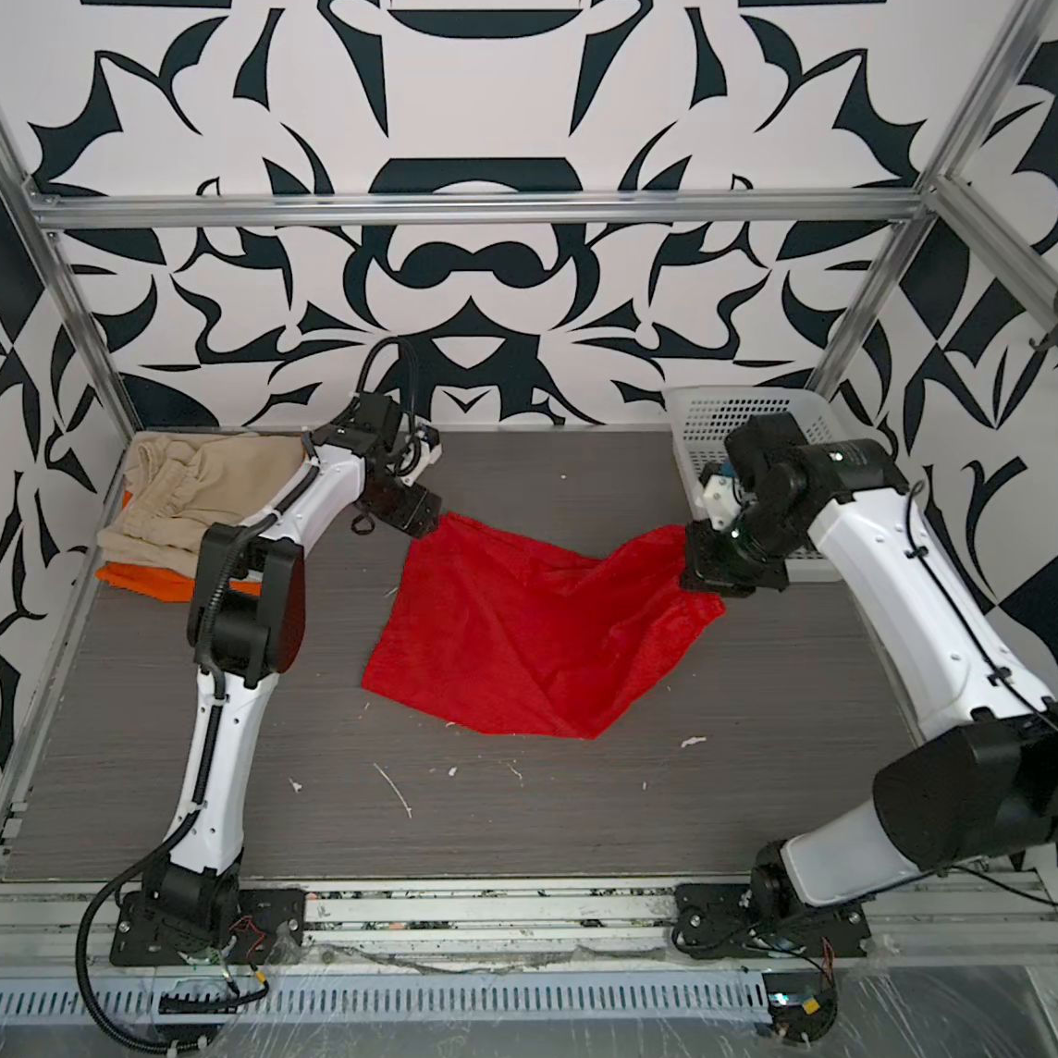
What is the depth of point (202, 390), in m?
1.215
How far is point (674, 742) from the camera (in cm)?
88.7
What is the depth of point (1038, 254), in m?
0.791
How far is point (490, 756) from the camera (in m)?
0.876
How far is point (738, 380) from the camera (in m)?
1.212
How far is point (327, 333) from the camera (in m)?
1.134
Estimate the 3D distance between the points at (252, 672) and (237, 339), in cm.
68.3
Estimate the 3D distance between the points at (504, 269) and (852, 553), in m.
0.693
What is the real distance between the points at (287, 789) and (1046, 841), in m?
0.713
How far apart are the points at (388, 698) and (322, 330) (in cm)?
59.0
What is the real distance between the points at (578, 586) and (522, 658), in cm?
12.2
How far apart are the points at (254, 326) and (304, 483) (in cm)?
52.7
